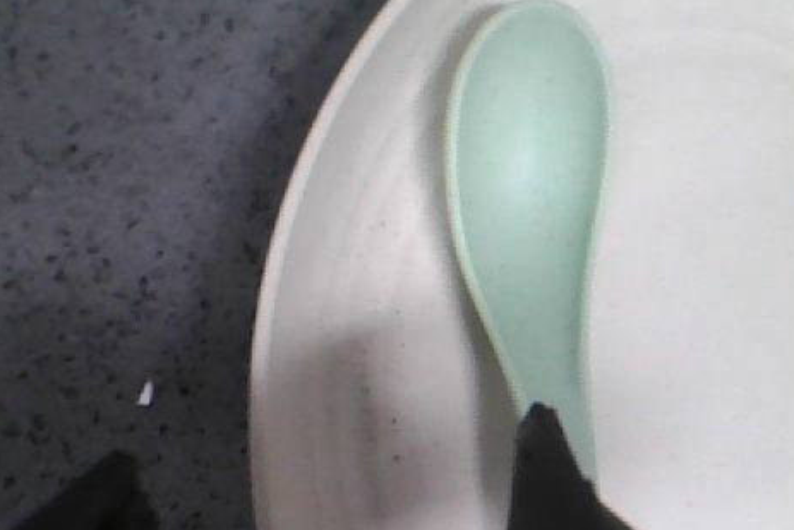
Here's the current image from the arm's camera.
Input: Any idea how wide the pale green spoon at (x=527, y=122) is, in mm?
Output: Approximately 28 millimeters.
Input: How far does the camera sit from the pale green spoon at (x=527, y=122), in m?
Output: About 0.16 meters.
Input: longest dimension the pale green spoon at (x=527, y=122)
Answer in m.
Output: It measures roughly 0.08 meters.
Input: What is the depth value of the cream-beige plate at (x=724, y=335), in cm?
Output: I'd say 20 centimeters.
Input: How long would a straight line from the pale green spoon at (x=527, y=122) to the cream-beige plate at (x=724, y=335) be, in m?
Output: Straight line: 0.08 meters.
